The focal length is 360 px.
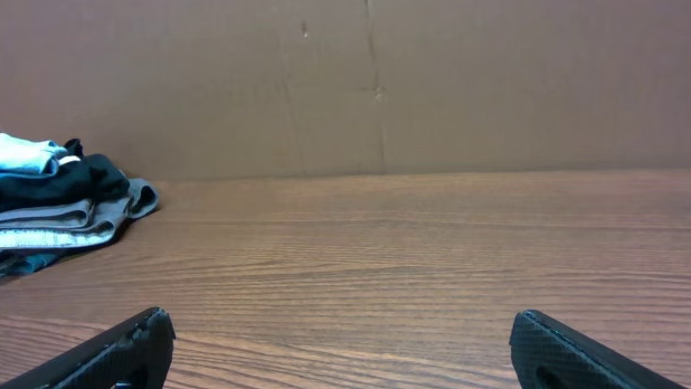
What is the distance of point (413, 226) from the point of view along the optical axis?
1.576 ft

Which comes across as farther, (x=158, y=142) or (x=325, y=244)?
(x=158, y=142)

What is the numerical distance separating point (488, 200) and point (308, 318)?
31.0 cm

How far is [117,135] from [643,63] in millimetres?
893

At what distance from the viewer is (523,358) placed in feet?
0.29

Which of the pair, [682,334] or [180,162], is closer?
[682,334]

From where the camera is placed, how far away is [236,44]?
23.13 inches

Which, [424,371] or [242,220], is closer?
[424,371]

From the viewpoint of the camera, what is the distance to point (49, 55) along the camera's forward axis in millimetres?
657

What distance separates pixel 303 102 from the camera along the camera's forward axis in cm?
61.4

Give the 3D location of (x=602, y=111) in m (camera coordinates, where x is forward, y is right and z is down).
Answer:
(0.535, 0.378, -0.123)

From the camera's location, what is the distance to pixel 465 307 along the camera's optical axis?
340mm

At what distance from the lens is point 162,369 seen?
0.09m

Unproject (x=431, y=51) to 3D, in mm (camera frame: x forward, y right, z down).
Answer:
(544, 128, -214)

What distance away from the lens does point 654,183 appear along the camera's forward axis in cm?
50.2

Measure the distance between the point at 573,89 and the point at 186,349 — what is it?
1.963ft

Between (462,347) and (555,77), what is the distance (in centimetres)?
42.7

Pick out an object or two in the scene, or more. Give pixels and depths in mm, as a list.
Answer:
- brown cardboard wall (377, 86): 582 mm
